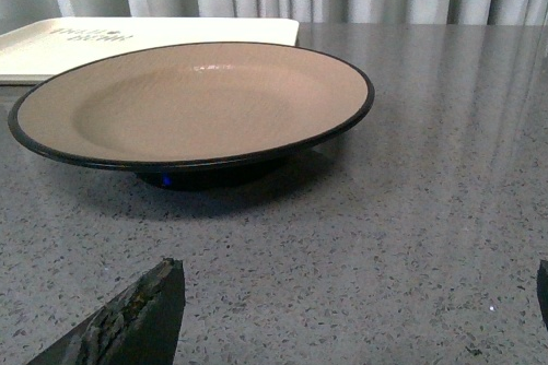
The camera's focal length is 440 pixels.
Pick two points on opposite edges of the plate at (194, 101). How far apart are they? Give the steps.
Physical size ~ 19.8 cm
Edges: (11, 131), (372, 103)
Apparent size = sqrt((372 - 11)**2 + (131 - 103)**2) = 362 px
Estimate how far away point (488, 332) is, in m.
0.175
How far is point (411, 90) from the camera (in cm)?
42.9
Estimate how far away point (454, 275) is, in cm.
20.4
